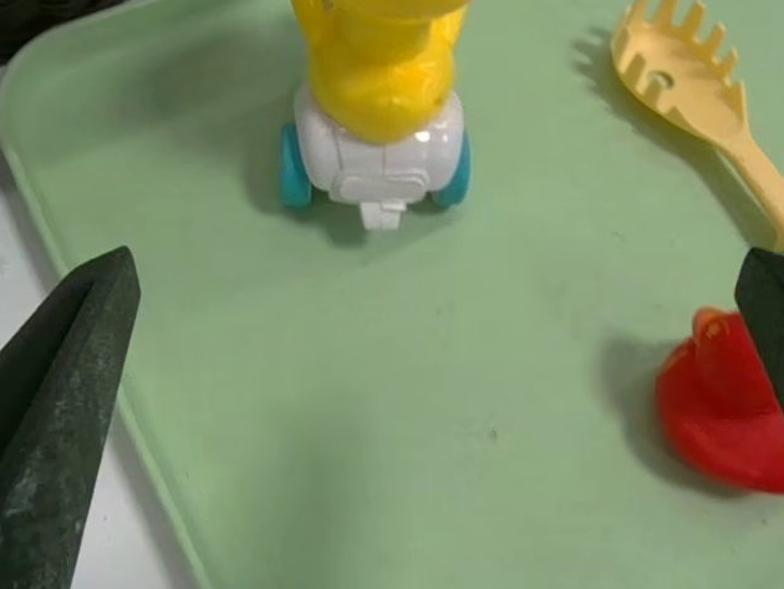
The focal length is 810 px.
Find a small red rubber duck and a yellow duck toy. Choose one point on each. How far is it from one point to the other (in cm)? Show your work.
Small red rubber duck: pixel (731, 412), depth ≈ 21.1 cm
Yellow duck toy: pixel (386, 28), depth ≈ 20.5 cm
Offset across the image ≈ 13.5 cm
Depth offset = 21.1 − 20.5 = 0.6 cm
Distance = √(offset across the image² + depth offset²) = √(13.5² + 0.6²) = 13.5 cm
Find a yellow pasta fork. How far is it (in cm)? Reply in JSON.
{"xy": [724, 128], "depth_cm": 26.9}
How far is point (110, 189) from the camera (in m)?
0.254
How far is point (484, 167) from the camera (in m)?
0.269
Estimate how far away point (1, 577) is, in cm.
7.5
